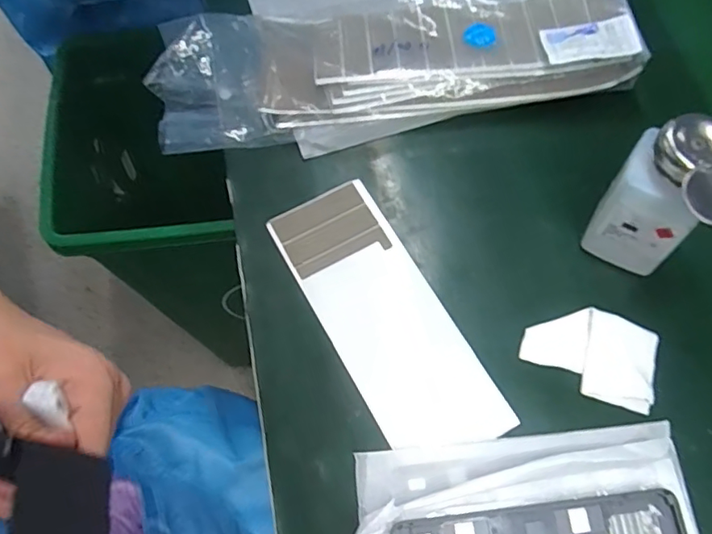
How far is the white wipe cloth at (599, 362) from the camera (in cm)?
35.5
